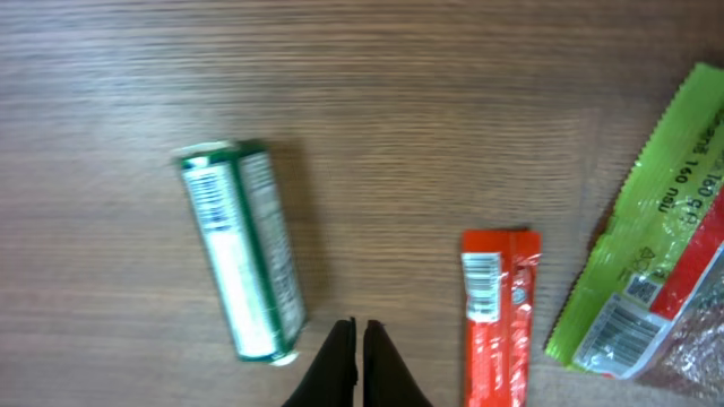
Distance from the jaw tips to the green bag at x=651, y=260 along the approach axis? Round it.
6 cm
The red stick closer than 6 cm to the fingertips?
no
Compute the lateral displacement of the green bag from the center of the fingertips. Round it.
right 12 cm
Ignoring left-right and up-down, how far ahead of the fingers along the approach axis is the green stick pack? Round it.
5 cm
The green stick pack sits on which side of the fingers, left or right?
left
